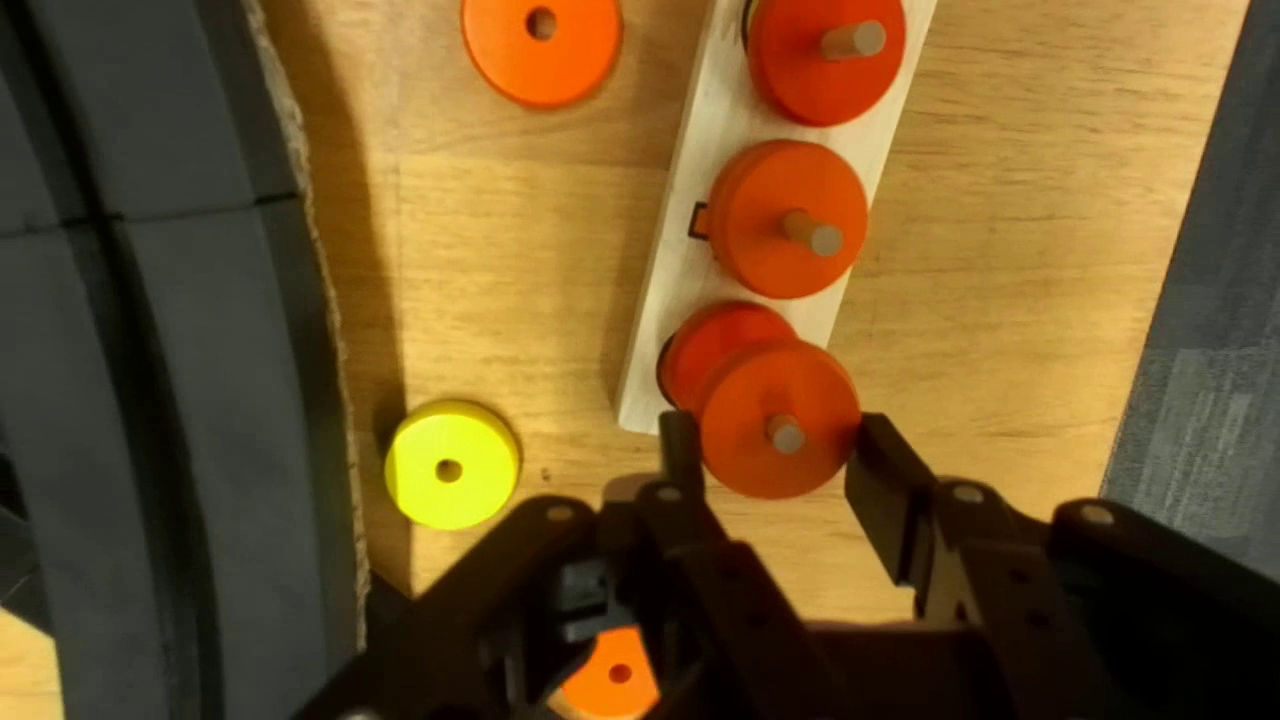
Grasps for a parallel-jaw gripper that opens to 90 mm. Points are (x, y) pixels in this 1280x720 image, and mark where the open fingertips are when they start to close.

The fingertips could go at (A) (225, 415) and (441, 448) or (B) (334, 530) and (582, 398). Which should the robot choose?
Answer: B

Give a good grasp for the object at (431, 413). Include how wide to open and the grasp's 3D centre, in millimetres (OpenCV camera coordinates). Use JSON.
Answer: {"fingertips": [[353, 439], [553, 475]], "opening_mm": 58, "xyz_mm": [-55, 27, 214]}

